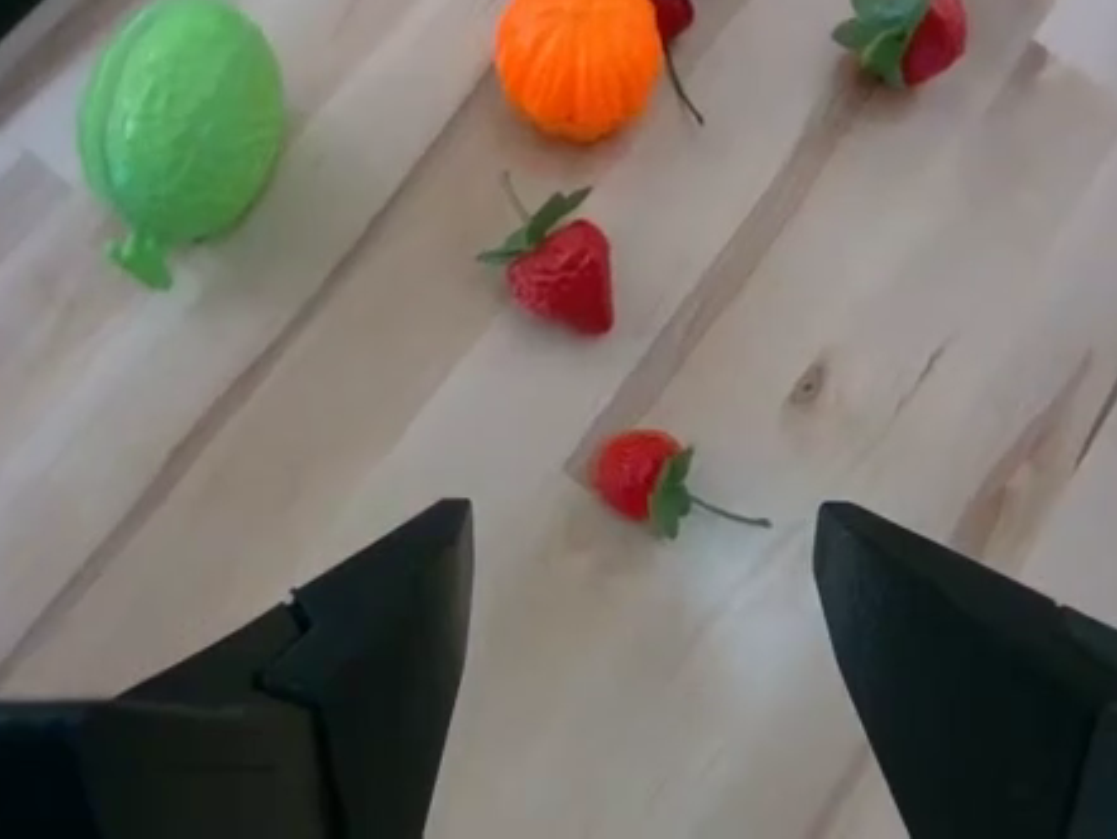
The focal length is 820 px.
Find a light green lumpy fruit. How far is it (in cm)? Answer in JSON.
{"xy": [183, 117], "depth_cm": 21.9}
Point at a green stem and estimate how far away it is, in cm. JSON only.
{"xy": [673, 501], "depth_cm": 23.7}
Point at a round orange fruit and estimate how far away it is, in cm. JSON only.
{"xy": [577, 49], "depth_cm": 23.7}
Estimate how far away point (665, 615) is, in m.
0.241
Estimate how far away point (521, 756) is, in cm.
23.2
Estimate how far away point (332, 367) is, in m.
0.250
